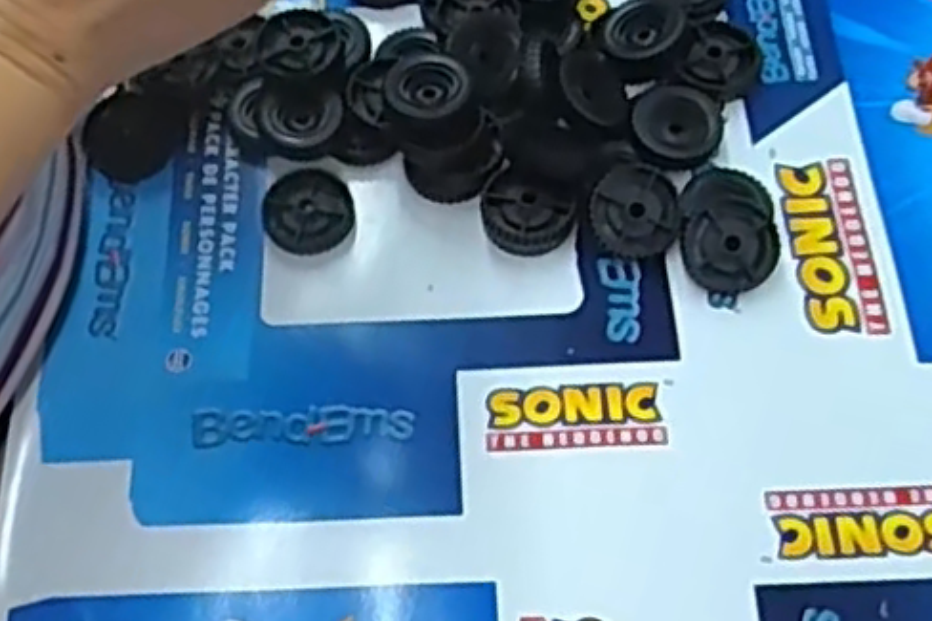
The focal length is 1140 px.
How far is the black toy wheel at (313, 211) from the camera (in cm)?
56.6
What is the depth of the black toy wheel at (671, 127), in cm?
56.1
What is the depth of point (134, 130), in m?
0.58
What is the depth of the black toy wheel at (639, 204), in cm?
53.8
